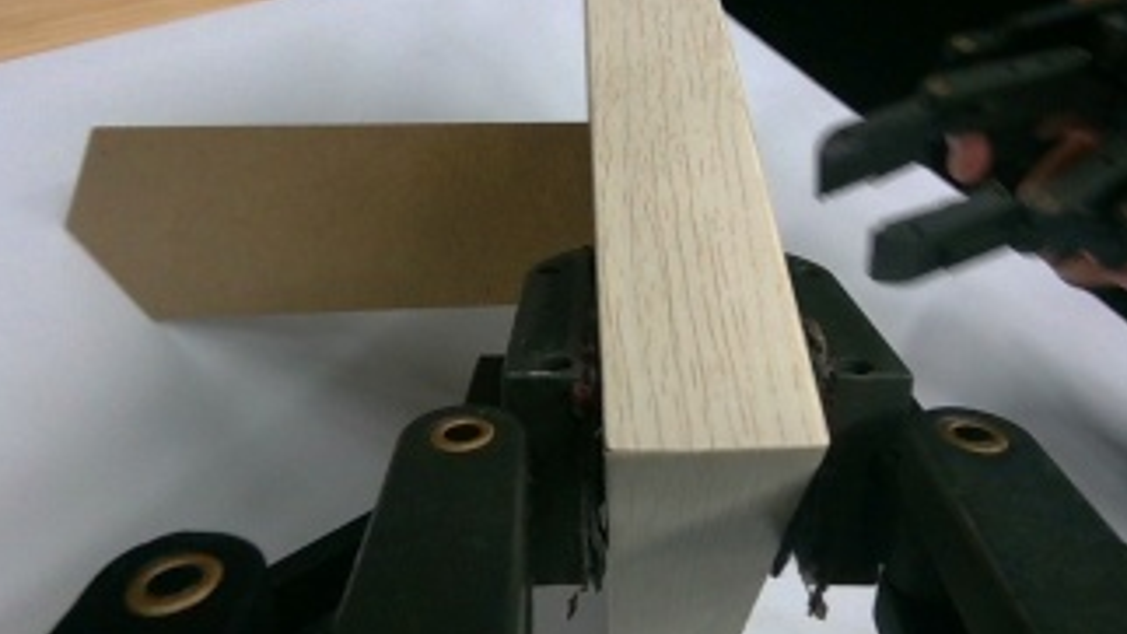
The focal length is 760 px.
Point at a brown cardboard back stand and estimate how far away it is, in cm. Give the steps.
Location: (334, 215)
Edges: (329, 128), (331, 310)
Span in the image = √((331 - 329)² + (310 - 128)²) = 182 px
True span ≈ 5.8 cm
Distance from the camera = focal length × true span / span in the image = 760 × 5.8 / 182 = 24.2 cm
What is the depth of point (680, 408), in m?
0.07
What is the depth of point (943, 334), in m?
0.42
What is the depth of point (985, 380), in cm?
40.5
